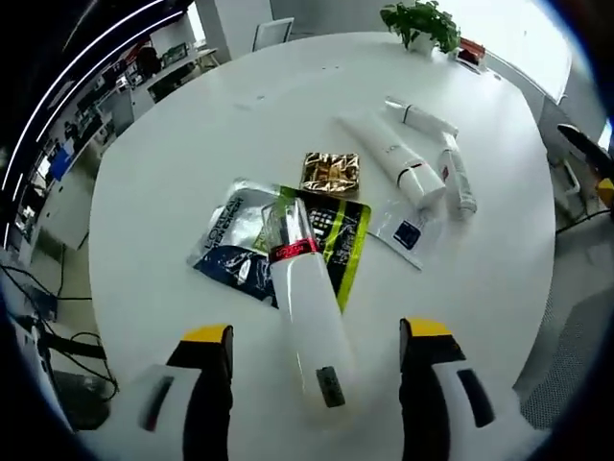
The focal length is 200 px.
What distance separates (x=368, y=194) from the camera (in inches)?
8.12

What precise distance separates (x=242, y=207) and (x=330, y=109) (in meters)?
0.219

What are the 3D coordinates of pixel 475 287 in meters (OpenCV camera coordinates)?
(0.164, 0.058, 0.148)

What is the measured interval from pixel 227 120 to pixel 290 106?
117 mm

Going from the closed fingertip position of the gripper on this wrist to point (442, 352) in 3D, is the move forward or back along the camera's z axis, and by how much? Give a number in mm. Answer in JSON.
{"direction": "back", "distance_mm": 66}

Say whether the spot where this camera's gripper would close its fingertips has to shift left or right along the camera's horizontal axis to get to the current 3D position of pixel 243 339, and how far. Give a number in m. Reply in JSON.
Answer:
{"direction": "left", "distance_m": 0.057}

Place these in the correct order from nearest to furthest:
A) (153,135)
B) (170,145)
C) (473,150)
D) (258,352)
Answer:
1. (258,352)
2. (473,150)
3. (170,145)
4. (153,135)

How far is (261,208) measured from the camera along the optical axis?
0.208m

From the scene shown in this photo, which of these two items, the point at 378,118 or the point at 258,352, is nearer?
the point at 258,352

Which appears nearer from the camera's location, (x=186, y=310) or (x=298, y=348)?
(x=298, y=348)

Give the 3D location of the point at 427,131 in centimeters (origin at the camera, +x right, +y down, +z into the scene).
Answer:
(17.0, -14.5, 23.7)

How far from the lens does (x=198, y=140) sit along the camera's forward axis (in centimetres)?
29.4

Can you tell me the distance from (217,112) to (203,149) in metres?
0.127

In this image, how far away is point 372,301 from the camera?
0.519 ft

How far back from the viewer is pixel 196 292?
0.569 ft

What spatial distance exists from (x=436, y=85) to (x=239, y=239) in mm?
567

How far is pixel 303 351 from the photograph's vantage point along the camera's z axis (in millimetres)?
111

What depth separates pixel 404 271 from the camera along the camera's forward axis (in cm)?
16.6

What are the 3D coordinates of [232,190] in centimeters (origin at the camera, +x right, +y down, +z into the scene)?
(-9.4, -4.7, 22.7)

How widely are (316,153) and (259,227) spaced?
11.5 centimetres

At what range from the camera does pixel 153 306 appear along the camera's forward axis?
0.549 feet

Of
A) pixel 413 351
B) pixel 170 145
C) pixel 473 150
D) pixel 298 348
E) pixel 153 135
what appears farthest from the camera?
pixel 153 135

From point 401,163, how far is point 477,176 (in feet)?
0.466

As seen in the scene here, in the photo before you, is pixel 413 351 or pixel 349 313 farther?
pixel 349 313

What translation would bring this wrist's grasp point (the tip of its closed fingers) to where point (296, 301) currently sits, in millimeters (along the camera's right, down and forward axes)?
(-7, -4, 1)

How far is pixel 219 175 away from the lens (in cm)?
24.3

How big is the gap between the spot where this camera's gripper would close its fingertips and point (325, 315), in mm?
13
